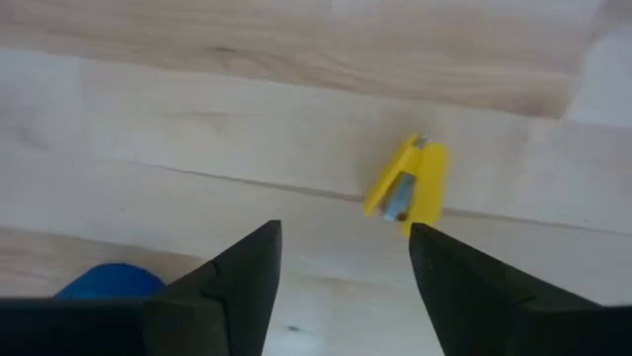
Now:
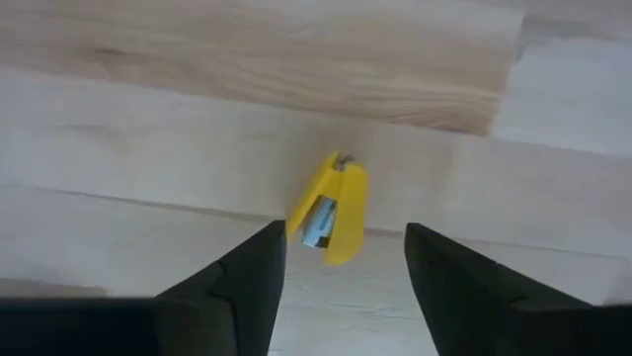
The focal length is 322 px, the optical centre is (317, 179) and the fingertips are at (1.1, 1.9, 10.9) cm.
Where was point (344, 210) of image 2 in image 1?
[423, 186]
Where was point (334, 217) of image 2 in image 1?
[413, 192]
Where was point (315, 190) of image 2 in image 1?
[396, 166]
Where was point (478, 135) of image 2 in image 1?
[554, 118]
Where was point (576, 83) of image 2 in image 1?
out of view
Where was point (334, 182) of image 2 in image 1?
[414, 159]
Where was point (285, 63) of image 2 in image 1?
[373, 55]
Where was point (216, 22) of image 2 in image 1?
[316, 20]
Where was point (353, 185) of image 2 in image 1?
[432, 161]
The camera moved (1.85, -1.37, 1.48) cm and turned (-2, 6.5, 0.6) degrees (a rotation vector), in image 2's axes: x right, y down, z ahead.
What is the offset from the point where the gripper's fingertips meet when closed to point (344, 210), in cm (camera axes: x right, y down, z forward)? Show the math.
In image 1: (423, 186)
Lens distortion: small
Corrected for the turn = (423, 186) rotated by (2, -6.5, -0.6) degrees = (384, 174)
Parallax in x = 384 − 344 = 40 px
Pixels from centre = 384 − 317 = 67 px
Depth = (focal length × move right − pixels from centre × move ahead) ÷ parallax = (322 × 1.85 − 67 × 1.48) ÷ 40 = (595.7 − 99.16) ÷ 40 = 496.54 ÷ 40 = 12.4 cm
Right of the camera = (x − centre x) × depth ÷ focal length = (344 − 317) × 12.4 ÷ 322 = 1.0 cm
Down from the camera = (y − centre y) × depth ÷ focal length = (210 − 179) × 12.4 ÷ 322 = 1.2 cm
Offset = (right, down, depth) − fingertips = (1.0, 1.2, 12.4) − (1.1, 1.9, 10.9) = (-0.1, -0.7, 1.5) cm
Between the fingers? no
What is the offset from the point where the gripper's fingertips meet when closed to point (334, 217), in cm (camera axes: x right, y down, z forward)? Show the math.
In image 1: (413, 192)
Lens distortion: small
Corrected for the turn = (413, 192) rotated by (2, -6.5, -0.6) degrees = (374, 180)
Parallax in x = 374 − 334 = 40 px
Pixels from centre = 374 − 317 = 57 px
Depth = (focal length × move right − pixels from centre × move ahead) ÷ parallax = (322 × 1.85 − 57 × 1.48) ÷ 40 = (595.7 − 84.36) ÷ 40 = 511.34 ÷ 40 = 12.8 cm
Right of the camera = (x − centre x) × depth ÷ focal length = (334 − 317) × 12.8 ÷ 322 = 0.7 cm
Down from the camera = (y − centre y) × depth ÷ focal length = (217 − 179) × 12.8 ÷ 322 = 1.5 cm
Offset = (right, down, depth) − fingertips = (0.7, 1.5, 12.8) − (1.1, 1.9, 10.9) = (-0.4, -0.4, 1.9) cm
Between the fingers? no
